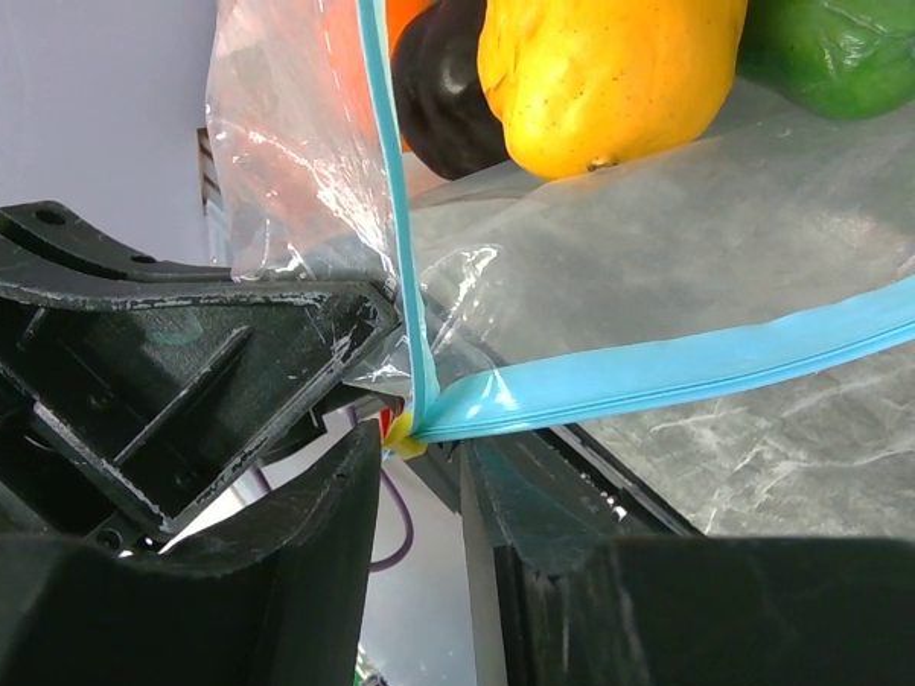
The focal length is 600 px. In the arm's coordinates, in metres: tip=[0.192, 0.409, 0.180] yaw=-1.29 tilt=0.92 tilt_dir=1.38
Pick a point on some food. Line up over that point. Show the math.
Food: at (839, 57)
Going straight down, the gripper lands at: (737, 281)
Gap right in the picture ≈ 0.032 m
Gap up in the picture ≈ 0.083 m
Picture right, in the arm's axes = (cos(yaw), sin(yaw)) = (cos(-1.29), sin(-1.29)) = (0.277, -0.961)
Picture up, in the arm's axes = (-sin(yaw), cos(yaw)) = (0.961, 0.277)
Move = gap right × picture right + gap up × picture up = 0.032 × (0.277, -0.961) + 0.083 × (0.961, 0.277) = (0.089, -0.008) m
Target = tip + move = (0.192, 0.409) + (0.089, -0.008) = (0.281, 0.401) m
Length of the move = √(0.089² + (-0.008)²) = 0.089 m
Lined up before moving (within 0.02 m)? 0.089 ≥ 0.02, so no
